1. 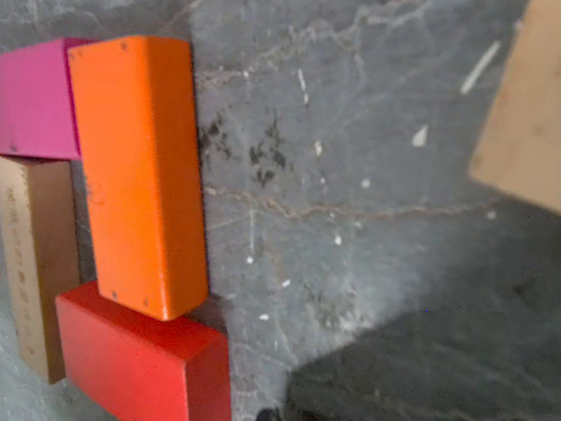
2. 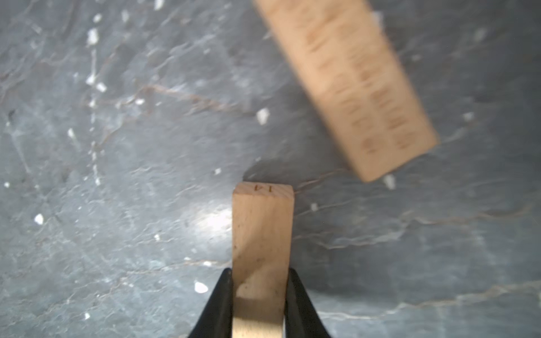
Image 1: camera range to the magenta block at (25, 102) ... 117mm
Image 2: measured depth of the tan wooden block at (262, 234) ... 78mm
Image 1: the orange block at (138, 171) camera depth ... 93mm
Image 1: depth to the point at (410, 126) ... 69mm
